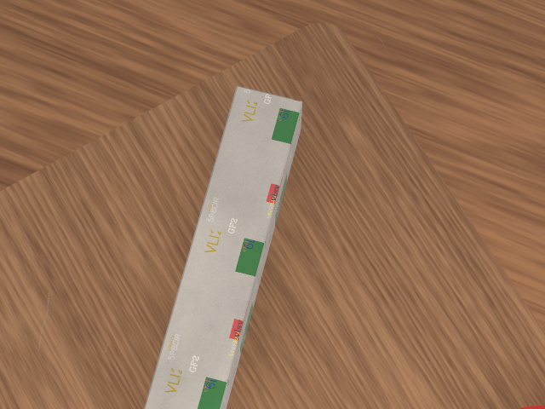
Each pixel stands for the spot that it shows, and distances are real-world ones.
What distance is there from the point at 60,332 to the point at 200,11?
0.218 meters

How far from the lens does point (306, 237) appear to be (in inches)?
29.73

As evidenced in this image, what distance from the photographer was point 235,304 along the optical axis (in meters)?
0.695

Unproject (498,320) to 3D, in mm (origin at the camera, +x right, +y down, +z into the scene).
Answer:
(130, 67, 740)

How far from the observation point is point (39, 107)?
781 millimetres

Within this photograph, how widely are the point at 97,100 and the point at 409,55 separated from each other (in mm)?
194

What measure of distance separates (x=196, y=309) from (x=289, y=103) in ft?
0.429

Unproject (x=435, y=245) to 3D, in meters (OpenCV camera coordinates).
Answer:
(0.096, 0.024, 0.753)

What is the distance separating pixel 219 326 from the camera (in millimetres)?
691

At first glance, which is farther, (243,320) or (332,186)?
(332,186)

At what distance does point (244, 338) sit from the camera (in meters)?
0.734

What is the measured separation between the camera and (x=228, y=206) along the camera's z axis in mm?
712

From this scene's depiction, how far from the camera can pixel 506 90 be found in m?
0.785

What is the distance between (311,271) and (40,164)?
0.574ft

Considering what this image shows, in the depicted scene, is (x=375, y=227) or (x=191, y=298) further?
(x=375, y=227)

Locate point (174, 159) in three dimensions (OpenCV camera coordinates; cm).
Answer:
(-5.9, -2.7, 77.0)

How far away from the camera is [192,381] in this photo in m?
0.682

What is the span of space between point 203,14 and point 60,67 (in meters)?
0.095

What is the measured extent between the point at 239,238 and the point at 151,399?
100mm

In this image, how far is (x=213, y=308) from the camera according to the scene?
0.694 metres
